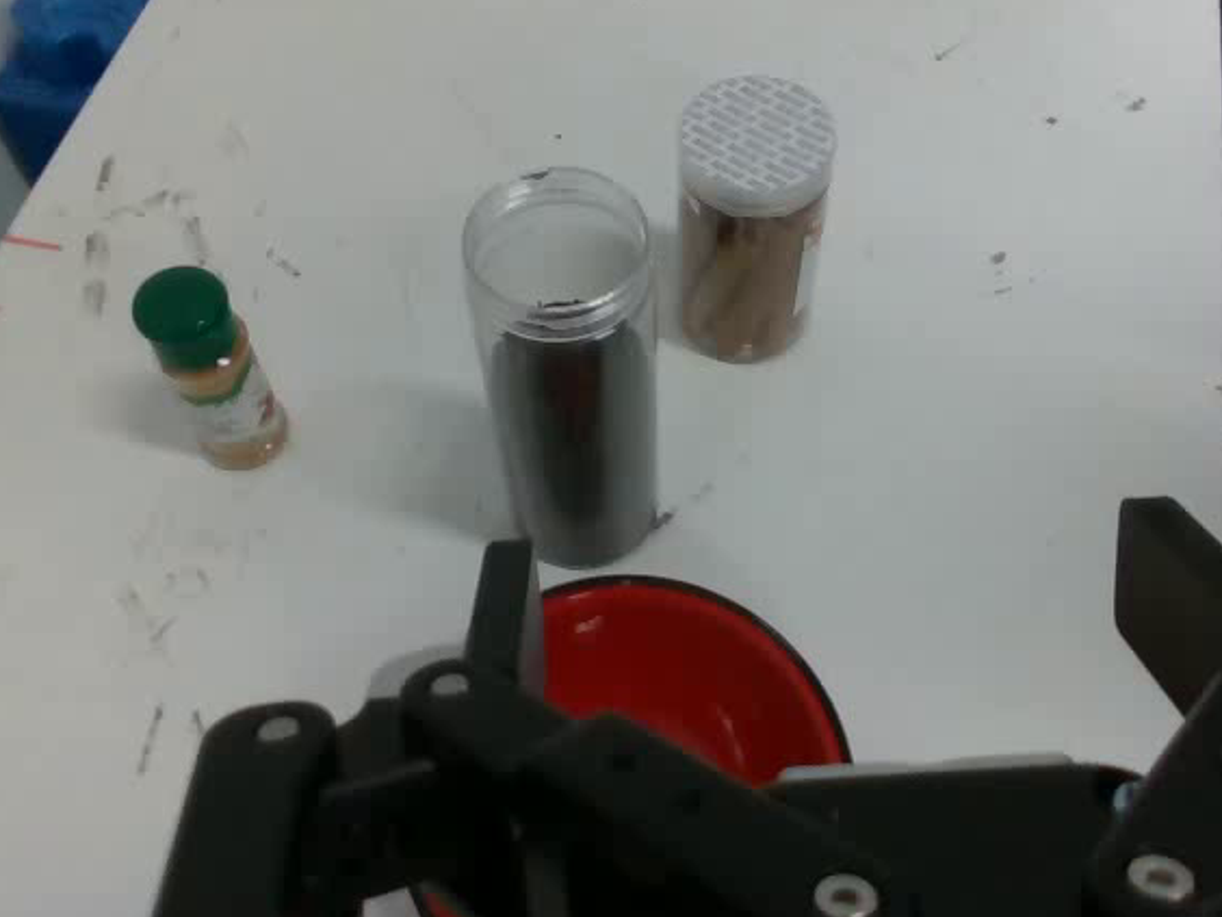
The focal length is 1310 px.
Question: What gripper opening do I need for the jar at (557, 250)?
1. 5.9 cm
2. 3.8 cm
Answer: 1

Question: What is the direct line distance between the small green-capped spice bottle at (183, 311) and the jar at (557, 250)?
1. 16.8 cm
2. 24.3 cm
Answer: 1

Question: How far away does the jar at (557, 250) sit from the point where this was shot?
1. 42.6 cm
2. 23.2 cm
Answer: 1

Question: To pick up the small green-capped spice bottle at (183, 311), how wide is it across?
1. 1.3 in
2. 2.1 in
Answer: 1

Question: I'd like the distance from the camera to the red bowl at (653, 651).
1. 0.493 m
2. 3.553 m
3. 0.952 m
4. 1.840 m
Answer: 1

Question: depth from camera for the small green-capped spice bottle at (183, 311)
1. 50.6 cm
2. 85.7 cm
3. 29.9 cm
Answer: 1

